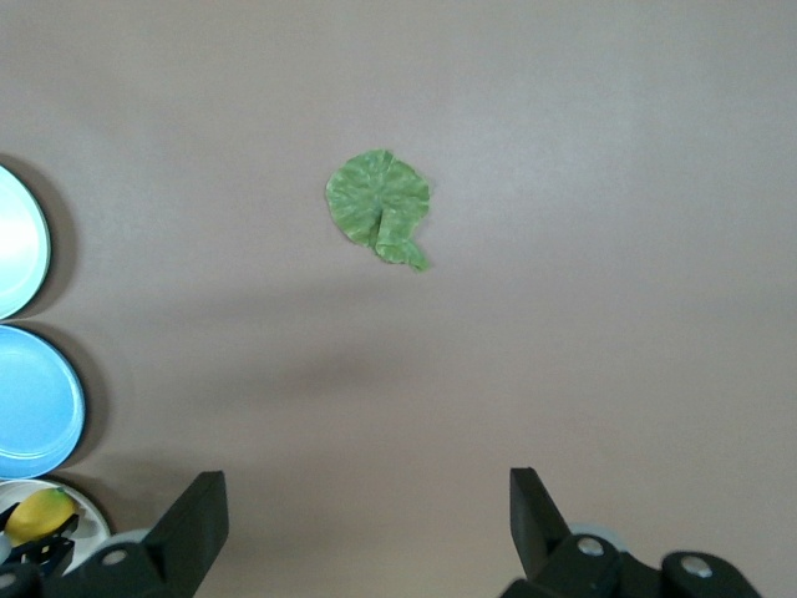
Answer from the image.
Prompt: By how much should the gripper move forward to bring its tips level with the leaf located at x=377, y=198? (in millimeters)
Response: 398

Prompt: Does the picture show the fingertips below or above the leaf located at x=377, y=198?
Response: below

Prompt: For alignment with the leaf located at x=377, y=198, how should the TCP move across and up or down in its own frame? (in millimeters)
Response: 12 left, then 130 up

